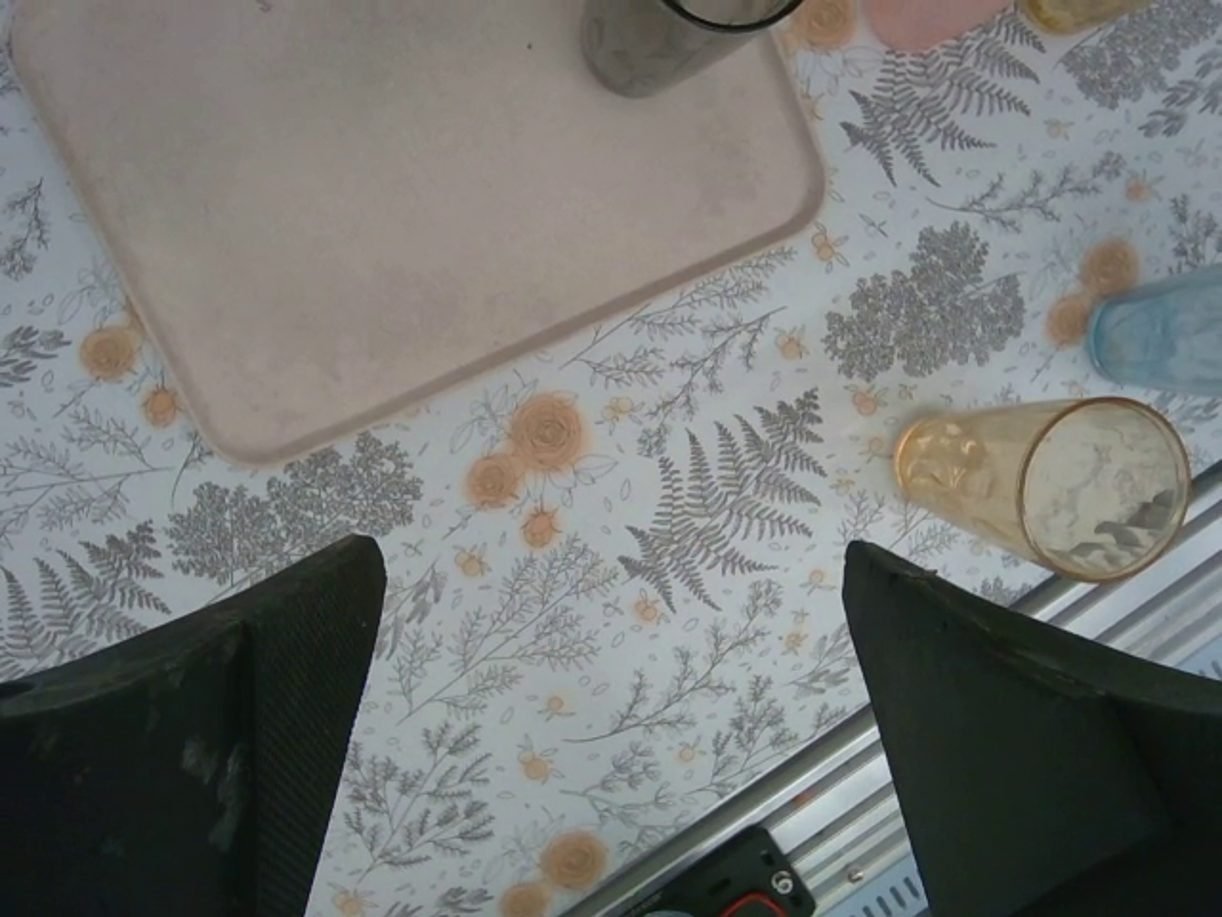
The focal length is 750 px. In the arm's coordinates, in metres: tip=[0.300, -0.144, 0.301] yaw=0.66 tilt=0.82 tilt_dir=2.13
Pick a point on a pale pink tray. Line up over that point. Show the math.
Pale pink tray: pixel (354, 201)
Going straight down, the gripper lands at: (562, 464)
Gap right in the picture: about -0.115 m
Gap up in the picture: about 0.146 m
Picture right, in the arm's axes = (cos(yaw), sin(yaw)) = (cos(0.66), sin(0.66)) = (0.790, 0.613)
Picture up, in the arm's axes = (-sin(yaw), cos(yaw)) = (-0.613, 0.790)
Move = gap right * picture right + gap up * picture up = -0.115 * (0.790, 0.613) + 0.146 * (-0.613, 0.790) = (-0.180, 0.045) m
New position = tip + move = (0.300, -0.144) + (-0.180, 0.045) = (0.120, -0.099) m
Distance to move = sqrt((-0.180)^2 + 0.045^2) = 0.186 m
Lined up already (within 0.02 m)? 0.186 >= 0.02, so no
